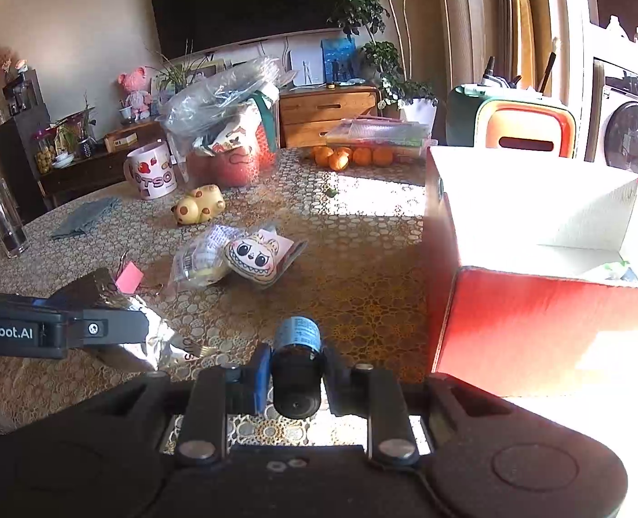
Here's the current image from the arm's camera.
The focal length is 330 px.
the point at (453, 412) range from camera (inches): 2.6
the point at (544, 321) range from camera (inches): 6.0
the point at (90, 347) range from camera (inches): 4.7
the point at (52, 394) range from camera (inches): 8.9
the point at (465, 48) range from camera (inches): 52.7
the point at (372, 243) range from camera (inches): 14.9
